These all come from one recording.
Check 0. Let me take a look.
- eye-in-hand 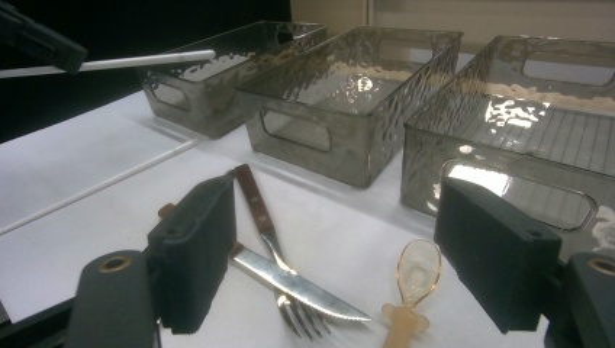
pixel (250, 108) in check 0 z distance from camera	12.8 inches
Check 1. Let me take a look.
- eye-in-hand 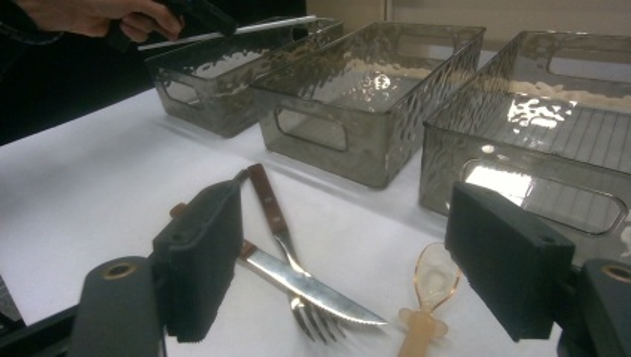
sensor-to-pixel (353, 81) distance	18.6 inches
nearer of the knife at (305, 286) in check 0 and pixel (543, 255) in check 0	pixel (543, 255) in check 0
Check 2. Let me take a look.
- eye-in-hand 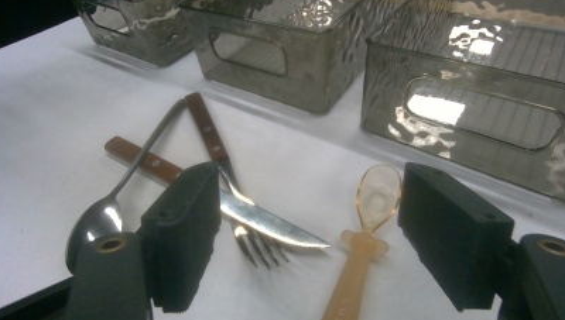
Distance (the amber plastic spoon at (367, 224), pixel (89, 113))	11.3 inches
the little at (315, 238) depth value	7.3 inches
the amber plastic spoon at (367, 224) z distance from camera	7.6 inches
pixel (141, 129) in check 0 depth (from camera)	17.3 inches
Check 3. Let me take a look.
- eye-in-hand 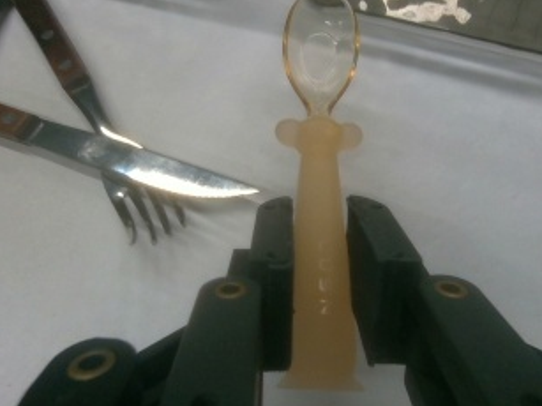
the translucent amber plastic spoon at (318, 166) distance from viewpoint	3.7 inches
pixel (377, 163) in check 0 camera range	11.5 inches
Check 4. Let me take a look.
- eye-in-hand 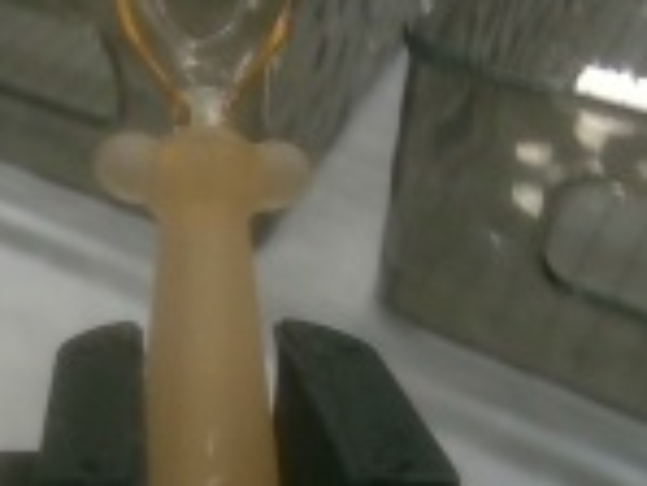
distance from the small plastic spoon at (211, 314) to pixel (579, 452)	5.7 inches
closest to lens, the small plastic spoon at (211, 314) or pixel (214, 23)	the small plastic spoon at (211, 314)
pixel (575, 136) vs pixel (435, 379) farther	pixel (435, 379)
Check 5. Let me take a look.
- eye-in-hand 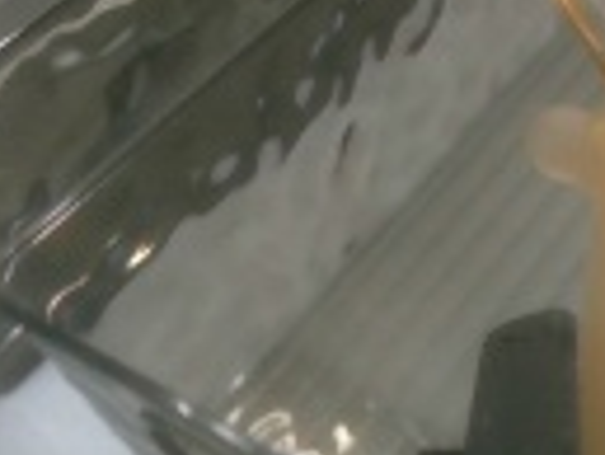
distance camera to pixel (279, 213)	10.3 inches
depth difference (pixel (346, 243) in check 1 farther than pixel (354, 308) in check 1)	2.0 inches
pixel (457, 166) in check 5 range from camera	11.8 inches
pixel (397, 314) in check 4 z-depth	9.2 inches
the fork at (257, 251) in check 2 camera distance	7.2 inches
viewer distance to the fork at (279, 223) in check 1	10.2 inches
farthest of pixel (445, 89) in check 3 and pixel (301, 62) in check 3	pixel (445, 89) in check 3
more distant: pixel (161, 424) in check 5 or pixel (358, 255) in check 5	pixel (358, 255) in check 5
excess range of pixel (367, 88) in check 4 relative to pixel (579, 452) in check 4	2.7 inches
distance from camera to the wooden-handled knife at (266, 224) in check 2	7.6 inches
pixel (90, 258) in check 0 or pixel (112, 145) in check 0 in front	pixel (90, 258) in check 0
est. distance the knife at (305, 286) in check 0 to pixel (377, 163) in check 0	5.3 inches
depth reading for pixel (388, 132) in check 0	11.4 inches
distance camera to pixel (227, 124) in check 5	9.4 inches
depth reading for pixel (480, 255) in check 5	10.8 inches
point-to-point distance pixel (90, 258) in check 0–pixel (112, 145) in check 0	7.9 inches
